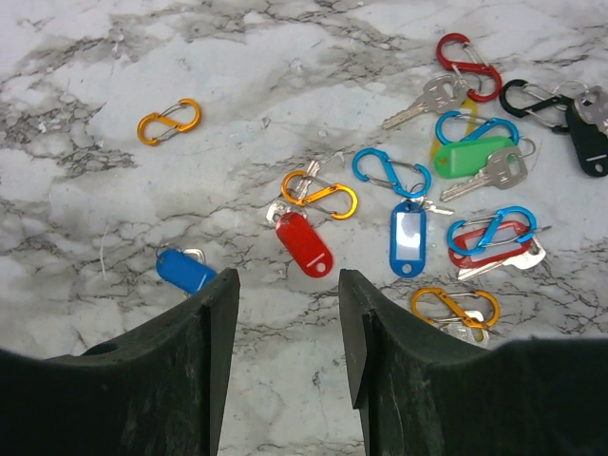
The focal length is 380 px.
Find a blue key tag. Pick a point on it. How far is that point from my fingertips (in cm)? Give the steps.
Where the fingertips would meet: at (288, 275), depth ~ 14.9 cm
Blue key tag: at (408, 218), depth ~ 23.8 cm
Ahead = object depth - fingertip depth = 23.8 - 14.9 = 8.9 cm
Right of the fingertips ~ 7.2 cm
Down from the fingertips ~ -2.5 cm
Straight-line distance = sqrt(ahead**2 + right**2 + down**2) = sqrt(8.9**2 + 7.2**2 + (-2.5)**2) = 11.7 cm
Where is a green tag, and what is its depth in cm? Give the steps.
Position in the image: (461, 159)
Opposite edges: (471, 140), (476, 172)
Span in the image = sqrt((476 - 471)**2 + (172 - 140)**2) = 32 px
Physical span ~ 2.0 cm
Distance = focal length * physical span / span in the image = 380 * 2.0 / 32 = 23.8 cm
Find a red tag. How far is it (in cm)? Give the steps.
Position in the image: (298, 237)
Opposite edges: (283, 215), (325, 274)
Span in the image = sqrt((325 - 283)**2 + (274 - 215)**2) = 72 px
Physical span ~ 4.8 cm
Distance = focal length * physical span / span in the image = 380 * 4.8 / 72 = 25.3 cm
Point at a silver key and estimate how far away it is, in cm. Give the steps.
Position in the image: (497, 175)
Opposite edges: (440, 200), (524, 159)
Span in the image = sqrt((524 - 440)**2 + (200 - 159)**2) = 93 px
Physical span ~ 5.4 cm
Distance = focal length * physical span / span in the image = 380 * 5.4 / 93 = 22.1 cm
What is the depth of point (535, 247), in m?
0.226
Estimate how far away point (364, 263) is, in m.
0.244
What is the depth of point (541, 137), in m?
0.229
